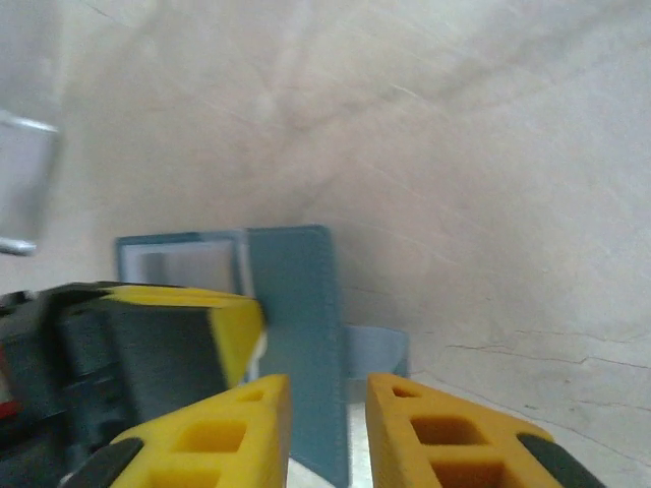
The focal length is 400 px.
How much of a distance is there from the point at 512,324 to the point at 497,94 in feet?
0.30

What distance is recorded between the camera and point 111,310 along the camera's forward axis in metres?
0.13

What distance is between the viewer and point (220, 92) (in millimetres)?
207

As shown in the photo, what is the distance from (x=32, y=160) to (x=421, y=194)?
265 millimetres

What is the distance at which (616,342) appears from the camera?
0.14 m

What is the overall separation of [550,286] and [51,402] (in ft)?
0.56

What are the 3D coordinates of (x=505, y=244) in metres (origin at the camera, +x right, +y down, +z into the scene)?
(0.073, 0.000, 0.157)

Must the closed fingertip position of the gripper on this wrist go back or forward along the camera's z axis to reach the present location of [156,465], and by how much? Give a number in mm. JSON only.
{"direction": "back", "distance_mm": 35}

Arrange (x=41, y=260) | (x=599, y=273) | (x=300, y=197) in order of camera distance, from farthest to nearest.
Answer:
(x=41, y=260)
(x=300, y=197)
(x=599, y=273)

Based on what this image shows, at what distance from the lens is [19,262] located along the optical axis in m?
0.29

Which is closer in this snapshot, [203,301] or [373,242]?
[203,301]

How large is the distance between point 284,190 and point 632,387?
161 millimetres

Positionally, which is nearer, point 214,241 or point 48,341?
point 48,341

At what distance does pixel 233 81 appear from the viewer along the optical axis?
20.3 cm

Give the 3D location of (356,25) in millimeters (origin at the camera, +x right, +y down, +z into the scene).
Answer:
(16, -97, 175)

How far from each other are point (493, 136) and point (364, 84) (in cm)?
5.9

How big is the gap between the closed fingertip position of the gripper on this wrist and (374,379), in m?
0.01

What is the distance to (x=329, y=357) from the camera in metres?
0.15

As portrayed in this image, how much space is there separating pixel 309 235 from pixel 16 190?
245mm

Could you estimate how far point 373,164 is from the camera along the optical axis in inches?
6.95

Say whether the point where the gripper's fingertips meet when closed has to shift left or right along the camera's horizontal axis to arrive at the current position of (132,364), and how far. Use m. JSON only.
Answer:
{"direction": "left", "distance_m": 0.065}

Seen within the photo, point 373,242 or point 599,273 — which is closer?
point 599,273

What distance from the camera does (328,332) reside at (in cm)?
15.3

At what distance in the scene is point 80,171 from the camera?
25.5 cm

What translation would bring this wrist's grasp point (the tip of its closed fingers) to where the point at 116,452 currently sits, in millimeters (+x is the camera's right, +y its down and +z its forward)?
(-32, -4, -33)

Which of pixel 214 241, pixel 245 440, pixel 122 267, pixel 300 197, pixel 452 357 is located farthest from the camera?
pixel 122 267

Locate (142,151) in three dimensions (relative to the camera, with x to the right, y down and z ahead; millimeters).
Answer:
(-104, -55, 232)
